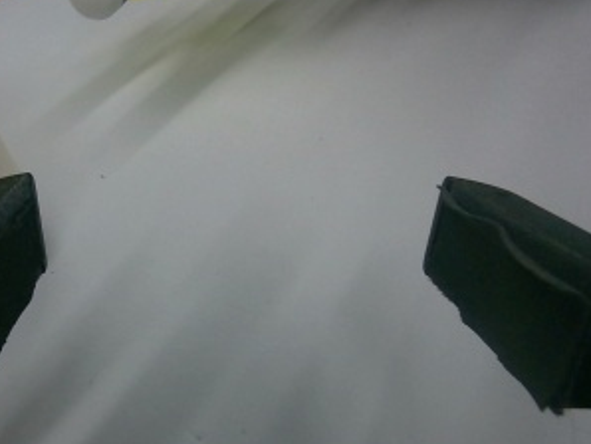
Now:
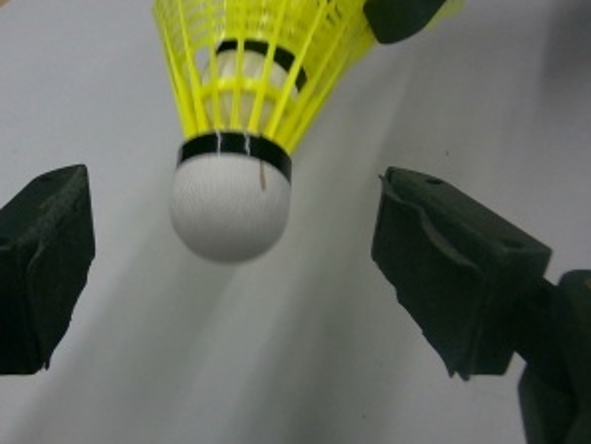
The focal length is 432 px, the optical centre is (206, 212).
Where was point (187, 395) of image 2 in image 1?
[204, 139]
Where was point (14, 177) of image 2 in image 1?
[90, 46]
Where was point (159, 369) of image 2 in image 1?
[186, 129]
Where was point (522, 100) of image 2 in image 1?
[471, 2]
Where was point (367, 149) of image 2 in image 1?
[351, 28]
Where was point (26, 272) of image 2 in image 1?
on the gripper
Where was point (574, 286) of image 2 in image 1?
on the gripper
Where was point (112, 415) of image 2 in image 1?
[151, 149]
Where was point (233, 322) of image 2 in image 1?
[240, 108]
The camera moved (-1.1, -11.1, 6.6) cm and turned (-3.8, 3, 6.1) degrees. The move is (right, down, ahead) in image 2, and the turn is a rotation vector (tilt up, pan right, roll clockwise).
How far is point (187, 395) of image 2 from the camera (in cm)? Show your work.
Match in image 1: (204, 139)
Lens distortion: small
With the camera's turn undone = (204, 139) rotated by (3.8, -3, -6.1) degrees = (172, 111)
Parallax in y = 111 - 395 = -284 px
Pixels from centre = 111 - 212 = -101 px
Depth = (focal length * move down - pixels from centre * move ahead) / parallax = (432 * (-11.1) - (-101) * 6.6) / (-284) = (-4795.2 - (-666.6)) / (-284) = -4128.6 / (-284) = 14.5 cm
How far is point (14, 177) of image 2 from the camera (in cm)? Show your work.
Match in image 1: (90, 46)
Lens distortion: small
With the camera's turn undone = (90, 46) rotated by (3.8, -3, -6.1) degrees = (42, 24)
Parallax in y = 24 - 177 = -153 px
Pixels from centre = 24 - 212 = -188 px
Depth = (focal length * move down - pixels from centre * move ahead) / parallax = (432 * (-11.1) - (-188) * 6.6) / (-153) = (-4795.2 - (-1240.8)) / (-153) = -3554.4 / (-153) = 23.2 cm
